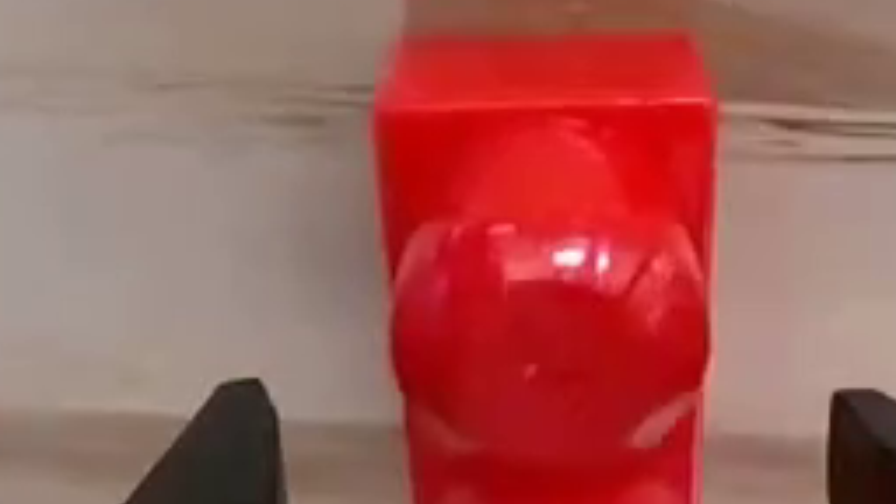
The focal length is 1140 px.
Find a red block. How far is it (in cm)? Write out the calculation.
Position in the image: (537, 411)
Edges: (397, 376), (705, 376)
Size in pixels = 705 − 397 = 308 px
Actual size ≈ 2.7 cm
Depth = focal length × actual size ÷ size in pixels = 1140 × 2.7 ÷ 308 = 10.0 cm
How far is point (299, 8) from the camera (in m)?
0.114
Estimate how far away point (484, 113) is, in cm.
9.9
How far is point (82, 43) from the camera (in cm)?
11.6
